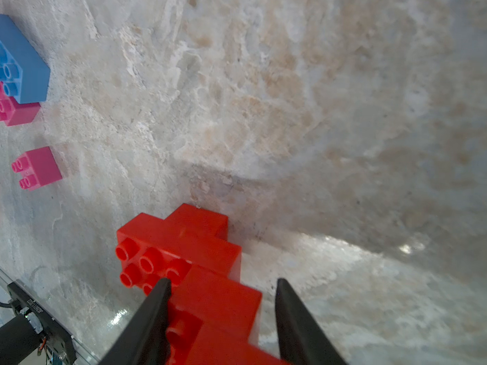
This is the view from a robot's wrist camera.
For the fingertips to meet the blue brick seen at (x=11, y=56), what sideways, vertical and forward/back shift is required, in centimeters? Format: JSON Positive means right and up and forward.

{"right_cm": -15.9, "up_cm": 7.5, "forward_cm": 11.7}

If the gripper moves 20 cm in the direction it points, is it still short of the pink brick seen at (x=36, y=165), or not? Format: JSON

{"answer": false}

